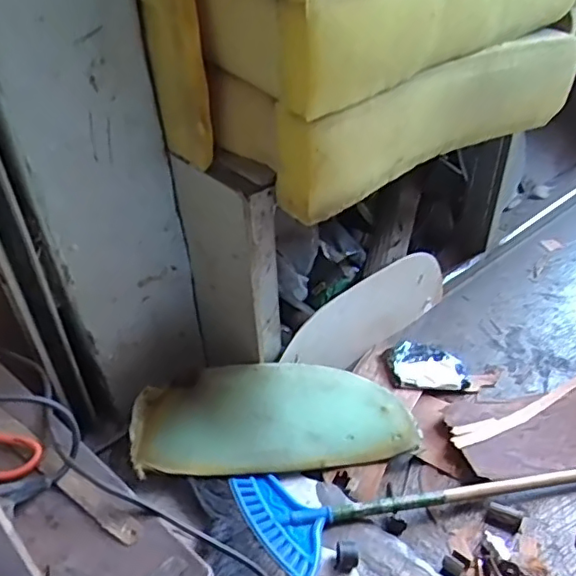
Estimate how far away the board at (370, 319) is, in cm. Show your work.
Edges: (283, 362), (432, 255)
True size ≈ 31.2 cm
Size in the image = √((432 - 283)² + (362 - 255)²) = 183 px
Focal length ≈ 600 px
Depth = focal length · true size / size in the image = 600 · 31.2 / 183 = 102.3 cm
